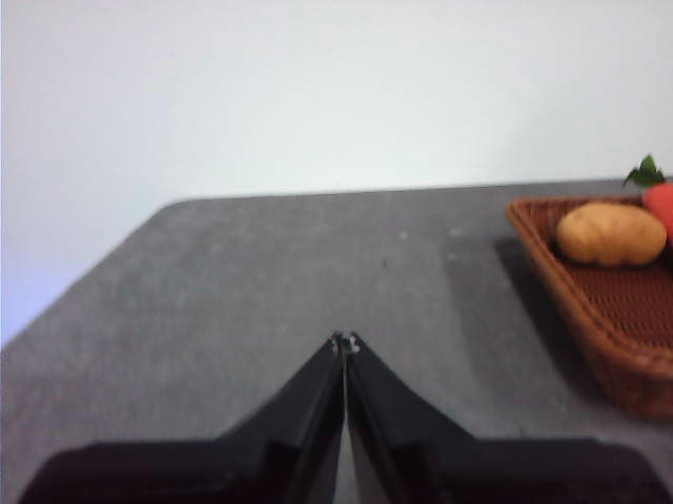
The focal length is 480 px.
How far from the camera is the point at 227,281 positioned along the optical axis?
50.7cm

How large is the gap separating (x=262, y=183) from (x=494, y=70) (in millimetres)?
389

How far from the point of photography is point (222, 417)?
32.6 centimetres

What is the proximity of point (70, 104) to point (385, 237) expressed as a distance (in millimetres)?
519

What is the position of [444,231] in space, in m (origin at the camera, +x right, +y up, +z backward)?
(0.126, 0.027, -0.602)

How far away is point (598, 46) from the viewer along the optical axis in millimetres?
681

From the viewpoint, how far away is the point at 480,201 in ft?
2.302

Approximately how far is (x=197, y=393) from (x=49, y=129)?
0.588 meters

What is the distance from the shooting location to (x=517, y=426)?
0.307 m

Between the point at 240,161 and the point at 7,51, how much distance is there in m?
0.360

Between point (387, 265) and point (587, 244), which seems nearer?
point (587, 244)

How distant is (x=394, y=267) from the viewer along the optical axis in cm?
51.9

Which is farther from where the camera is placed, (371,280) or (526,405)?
(371,280)

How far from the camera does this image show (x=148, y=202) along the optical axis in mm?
778

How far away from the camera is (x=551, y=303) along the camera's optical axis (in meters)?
0.436

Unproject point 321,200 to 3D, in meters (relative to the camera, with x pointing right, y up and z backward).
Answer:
(-0.036, 0.083, -0.747)

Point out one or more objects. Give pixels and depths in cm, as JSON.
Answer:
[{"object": "brown woven wicker basket", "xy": [620, 316], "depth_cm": 39.0}]
